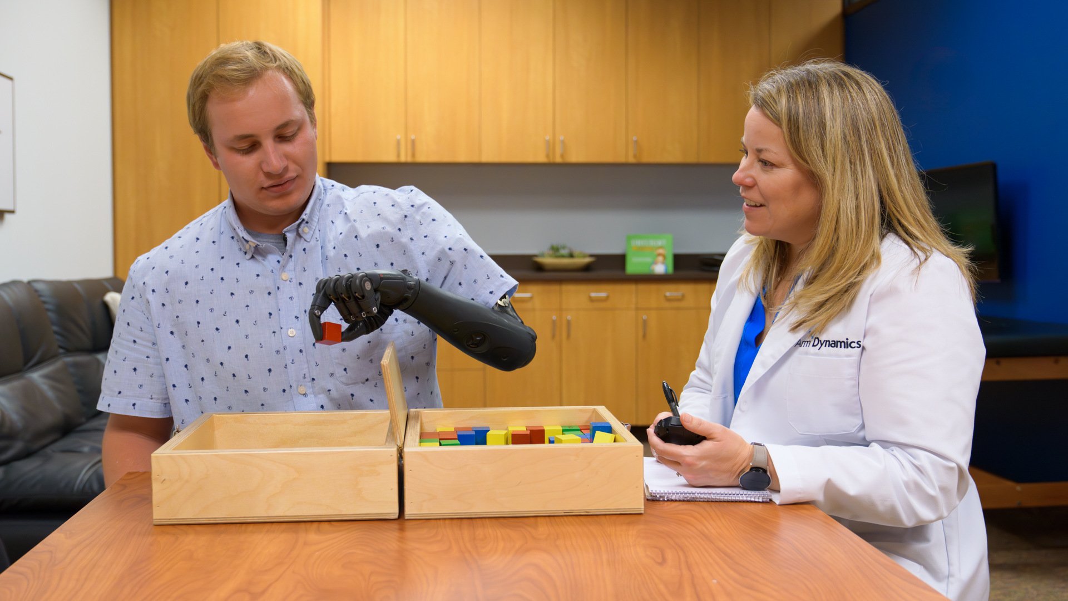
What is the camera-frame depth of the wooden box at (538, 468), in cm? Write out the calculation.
Opposite edges: (403, 465), (643, 460)
True size across the line of sight ≈ 30.8 cm
Apparent size = √((643 − 403)² + (465 − 460)²) = 240 px
Focal length ≈ 800 px
Distance = focal length × true size ÷ apparent size = 800 × 30.8 ÷ 240 = 102.7 cm
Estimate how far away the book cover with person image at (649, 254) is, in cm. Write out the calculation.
Opposite edges: (625, 254), (673, 254)
True size across the line of sight ≈ 30.8 cm
Apparent size = 673 − 625 = 48 px
Distance = focal length × true size ÷ apparent size = 800 × 30.8 ÷ 48 = 513.3 cm
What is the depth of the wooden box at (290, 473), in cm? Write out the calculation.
Opposite edges: (151, 470), (397, 464)
True size across the line of sight ≈ 31.2 cm
Apparent size = √((397 − 151)² + (470 − 464)²) = 246 px
Distance = focal length × true size ÷ apparent size = 800 × 31.2 ÷ 246 = 101.5 cm
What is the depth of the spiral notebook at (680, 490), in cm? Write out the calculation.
Opposite edges: (644, 490), (772, 494)
True size across the line of sight ≈ 18.0 cm
Apparent size = √((772 − 644)² + (494 − 490)²) = 128 px
Distance = focal length × true size ÷ apparent size = 800 × 18.0 ÷ 128 = 112.5 cm
